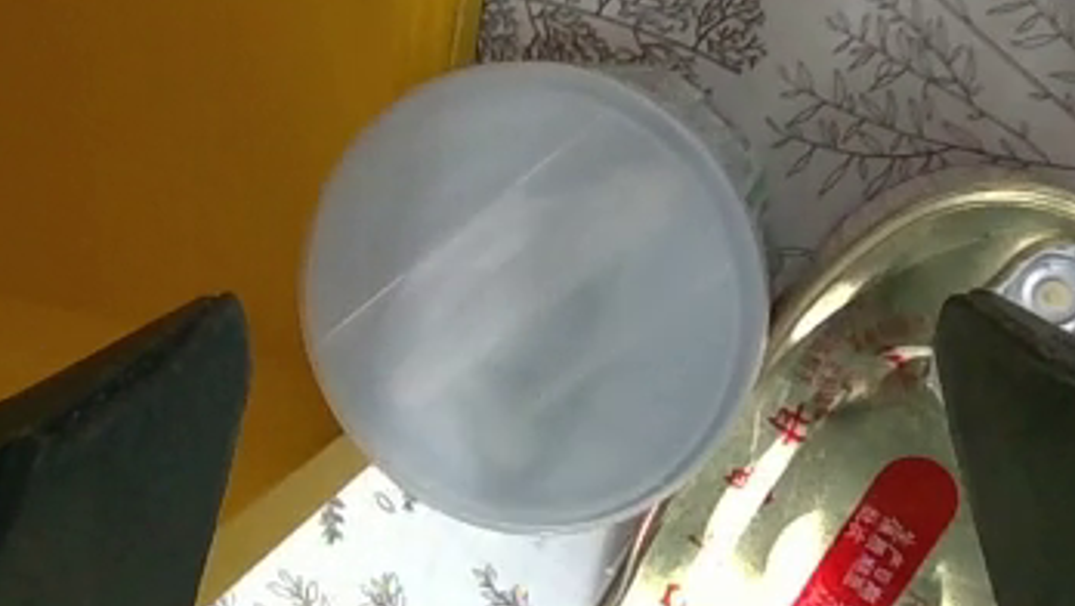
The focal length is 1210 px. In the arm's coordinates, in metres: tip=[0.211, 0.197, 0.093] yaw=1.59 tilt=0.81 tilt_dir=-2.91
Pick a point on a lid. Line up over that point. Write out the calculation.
Lid: at (532, 276)
Spot straight below the gripper: (626, 289)
Error right in the image ≈ -0.013 m
Error up in the image ≈ 0.001 m
Image right, in the arm's axes = (cos(yaw), sin(yaw)) = (cos(1.59), sin(1.59)) = (-0.019, 1.000)
Image up, in the arm's axes = (-sin(yaw), cos(yaw)) = (-1.000, -0.019)
Move = error right · image right + error up · image up = -0.013 · (-0.019, 1.000) + 0.001 · (-1.000, -0.019) = (-0.001, -0.013) m
New position = tip + move = (0.211, 0.197) + (-0.001, -0.013) = (0.210, 0.184) m
Distance to move = √((-0.001)² + (-0.013)²) = 0.013 m
Already lined up (within 0.02 m)? 0.013 < 0.02, so yes
